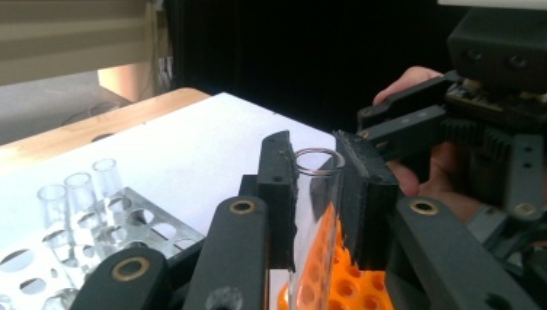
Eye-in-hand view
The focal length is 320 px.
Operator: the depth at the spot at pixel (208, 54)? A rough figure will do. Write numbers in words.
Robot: one hundred forty-five centimetres
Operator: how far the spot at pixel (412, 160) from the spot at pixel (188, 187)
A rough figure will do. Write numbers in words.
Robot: twenty-nine centimetres
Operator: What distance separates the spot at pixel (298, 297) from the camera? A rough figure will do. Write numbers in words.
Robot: ten centimetres
